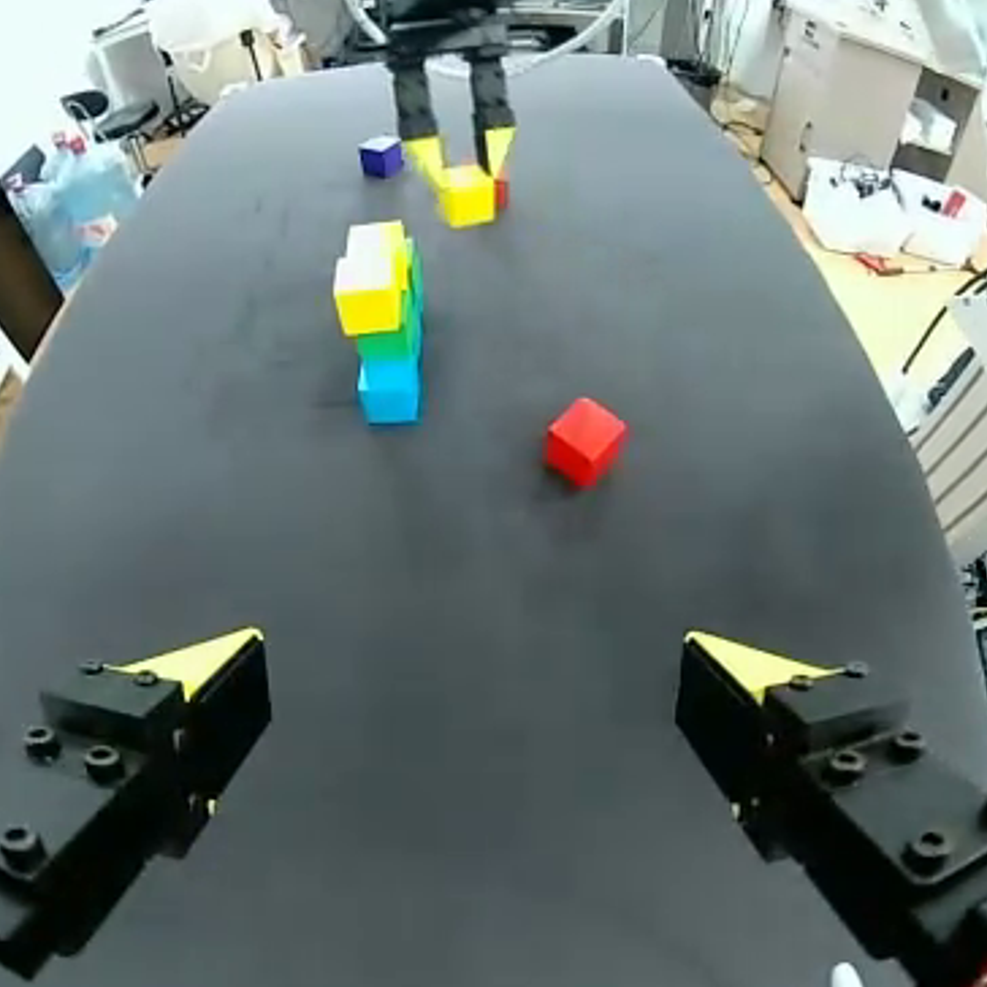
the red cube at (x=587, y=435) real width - 3.6 cm
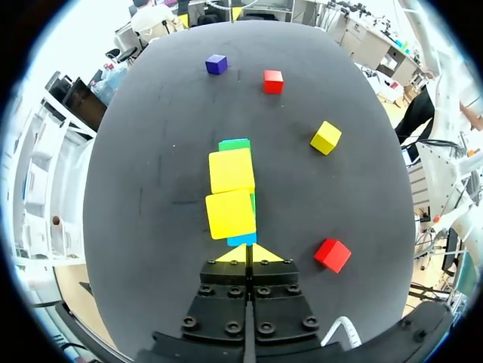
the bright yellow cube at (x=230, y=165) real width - 3.1 cm
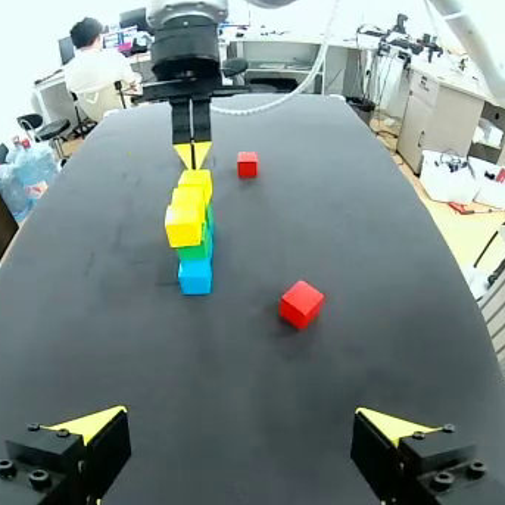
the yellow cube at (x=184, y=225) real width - 3.5 cm
